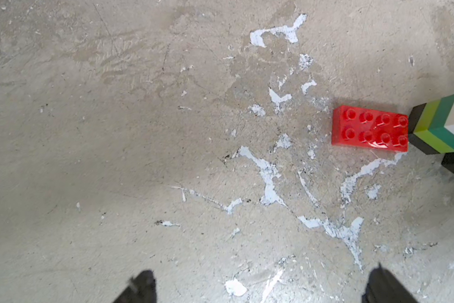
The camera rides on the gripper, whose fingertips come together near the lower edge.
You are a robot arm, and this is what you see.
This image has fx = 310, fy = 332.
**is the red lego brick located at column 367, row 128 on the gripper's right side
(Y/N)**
Y

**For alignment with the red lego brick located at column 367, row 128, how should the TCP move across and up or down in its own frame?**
8.7 centimetres right, then 4.3 centimetres down

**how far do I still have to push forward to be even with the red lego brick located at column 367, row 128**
about 17.1 centimetres

